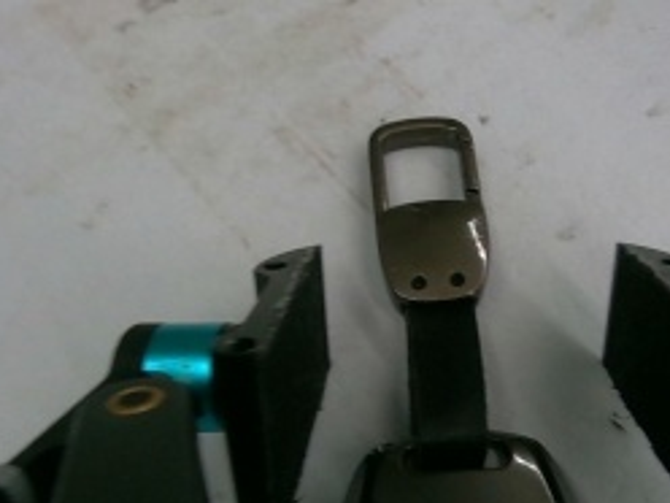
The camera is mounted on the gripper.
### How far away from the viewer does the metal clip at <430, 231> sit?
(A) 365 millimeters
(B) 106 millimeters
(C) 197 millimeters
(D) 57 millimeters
B

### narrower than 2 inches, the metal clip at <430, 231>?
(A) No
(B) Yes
B

